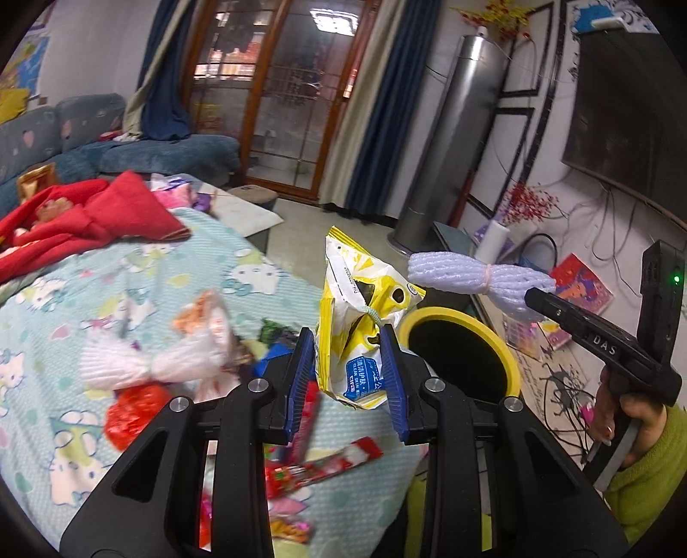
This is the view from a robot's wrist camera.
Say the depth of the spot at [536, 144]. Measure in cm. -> 102.3cm
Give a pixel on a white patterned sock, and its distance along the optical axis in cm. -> can't see any white patterned sock
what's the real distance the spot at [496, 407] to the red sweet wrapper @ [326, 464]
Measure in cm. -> 17.0cm
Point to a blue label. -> [363, 377]
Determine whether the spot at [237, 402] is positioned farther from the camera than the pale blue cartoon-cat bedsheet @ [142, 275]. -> nope
